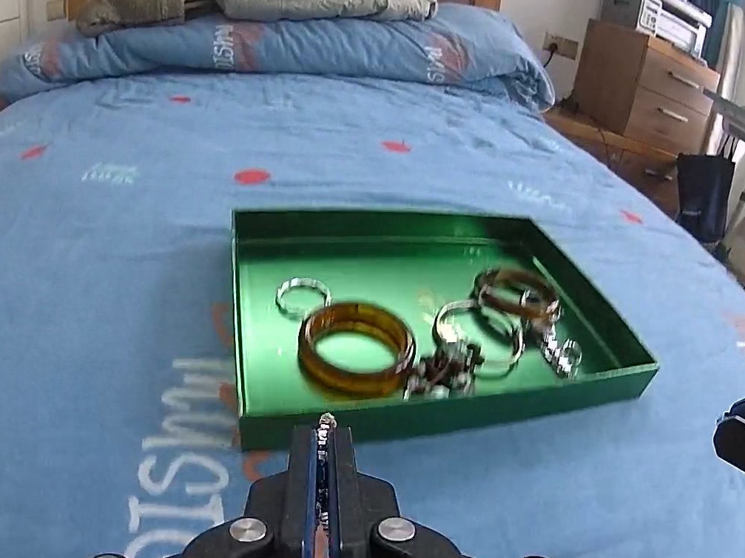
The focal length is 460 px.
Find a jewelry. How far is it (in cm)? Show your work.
Pixel: (374, 321)
Endpoints: (298, 341), (415, 357)
Apparent size = √((415 − 298)² + (357 − 341)²) = 118 px
Physical size ≈ 7.4 cm
Distance from the camera = focal length × physical size / apparent size = 460 × 7.4 / 118 = 28.8 cm
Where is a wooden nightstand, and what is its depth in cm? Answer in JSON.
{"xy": [637, 84], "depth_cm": 118.1}
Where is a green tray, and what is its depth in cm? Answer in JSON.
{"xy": [403, 261], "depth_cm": 39.3}
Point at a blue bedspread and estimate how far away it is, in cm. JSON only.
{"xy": [0, 395], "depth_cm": 24.6}
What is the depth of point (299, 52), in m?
0.981
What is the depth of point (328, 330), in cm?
31.4
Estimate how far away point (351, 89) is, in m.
0.922
